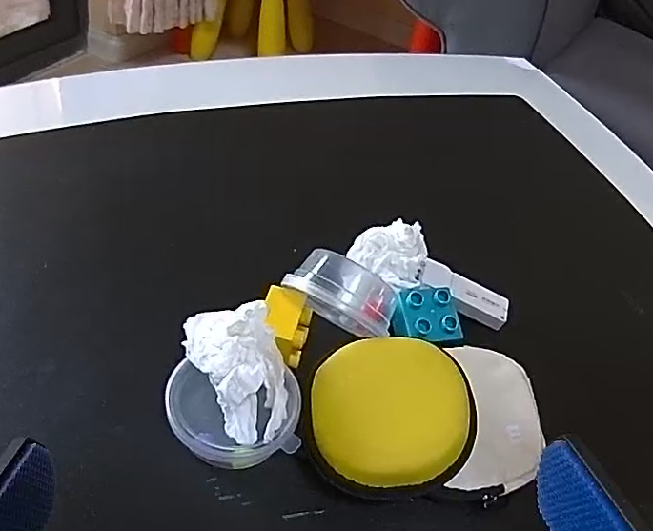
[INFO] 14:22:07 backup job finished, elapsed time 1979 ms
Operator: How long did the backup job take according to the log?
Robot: 1979 ms
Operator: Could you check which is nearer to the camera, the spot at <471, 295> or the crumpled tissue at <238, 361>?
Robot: Comparing the spot at <471, 295> with the crumpled tissue at <238, 361>, the nearer to the camera is the crumpled tissue.
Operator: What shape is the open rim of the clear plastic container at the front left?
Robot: Round
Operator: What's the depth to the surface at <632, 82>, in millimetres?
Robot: The estimated depth of the surface at <632, 82> from the camera is 735 mm.
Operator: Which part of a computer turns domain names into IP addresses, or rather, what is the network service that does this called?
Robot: DNS (Domain Name System)
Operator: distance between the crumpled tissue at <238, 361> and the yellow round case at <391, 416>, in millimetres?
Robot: From the crumpled tissue at <238, 361> to the yellow round case at <391, 416> it is 67 mm.
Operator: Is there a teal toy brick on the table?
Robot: Yes, there is.
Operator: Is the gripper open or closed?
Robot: Open
